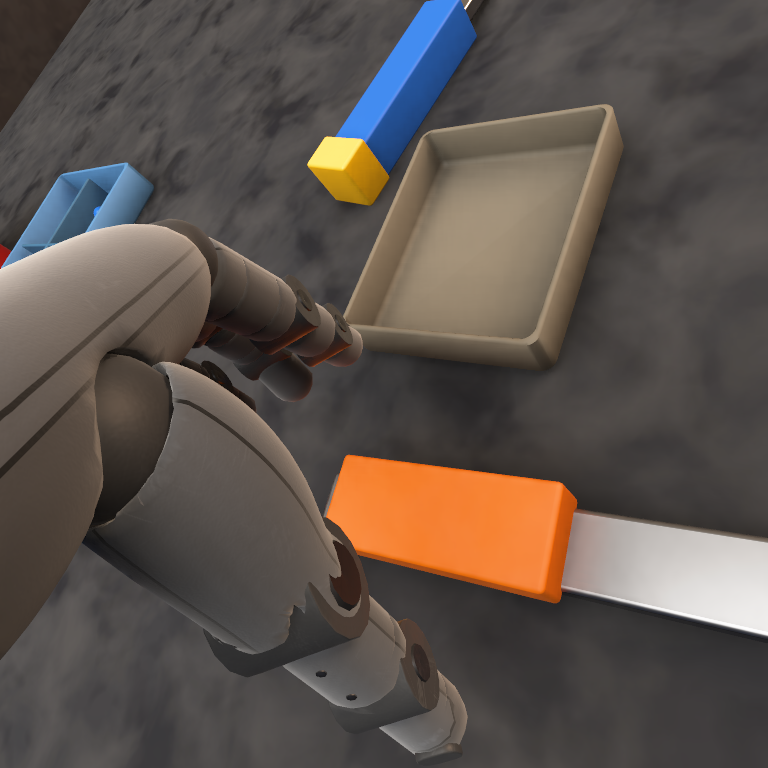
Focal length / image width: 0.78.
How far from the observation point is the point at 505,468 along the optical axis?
0.237m

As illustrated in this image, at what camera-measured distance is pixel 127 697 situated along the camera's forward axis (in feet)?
0.932

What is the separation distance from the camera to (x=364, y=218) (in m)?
0.352

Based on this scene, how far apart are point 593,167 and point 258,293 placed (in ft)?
0.551

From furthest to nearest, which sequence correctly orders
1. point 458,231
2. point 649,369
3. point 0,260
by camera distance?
point 0,260
point 458,231
point 649,369

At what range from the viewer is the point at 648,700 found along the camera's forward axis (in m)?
0.181

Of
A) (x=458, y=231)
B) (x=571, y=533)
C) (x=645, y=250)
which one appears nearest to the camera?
(x=571, y=533)

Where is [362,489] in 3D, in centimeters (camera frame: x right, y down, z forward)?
(-0.8, 4.1, 23.3)

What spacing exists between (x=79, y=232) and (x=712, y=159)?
1.598 ft

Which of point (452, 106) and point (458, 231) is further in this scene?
point (452, 106)

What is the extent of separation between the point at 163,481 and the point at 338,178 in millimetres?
291

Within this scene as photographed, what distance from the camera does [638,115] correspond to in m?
0.282

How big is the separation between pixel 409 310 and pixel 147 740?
8.98 inches

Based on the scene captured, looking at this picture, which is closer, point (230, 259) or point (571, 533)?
point (230, 259)

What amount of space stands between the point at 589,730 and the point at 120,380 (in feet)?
0.584

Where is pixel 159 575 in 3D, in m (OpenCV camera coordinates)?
(-0.032, 0.028, 0.088)

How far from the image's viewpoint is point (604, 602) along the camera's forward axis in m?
0.190

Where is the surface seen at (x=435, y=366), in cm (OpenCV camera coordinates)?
(2.4, -0.8, 27.7)

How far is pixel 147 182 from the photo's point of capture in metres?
0.508

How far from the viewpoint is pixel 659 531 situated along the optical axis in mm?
188

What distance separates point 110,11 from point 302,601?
39.56 inches

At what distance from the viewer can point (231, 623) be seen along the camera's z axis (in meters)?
0.096

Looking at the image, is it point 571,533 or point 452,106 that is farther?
point 452,106
